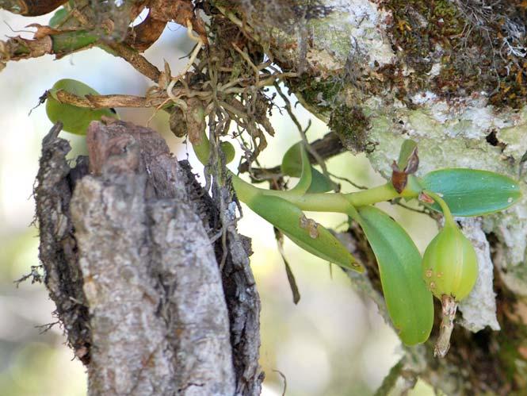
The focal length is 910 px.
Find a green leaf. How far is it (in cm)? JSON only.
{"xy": [400, 276], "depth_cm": 39.0}
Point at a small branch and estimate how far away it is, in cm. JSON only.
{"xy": [107, 101], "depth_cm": 40.7}
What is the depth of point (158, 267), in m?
0.321
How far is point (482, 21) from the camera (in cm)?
40.1
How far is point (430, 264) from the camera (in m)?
0.375
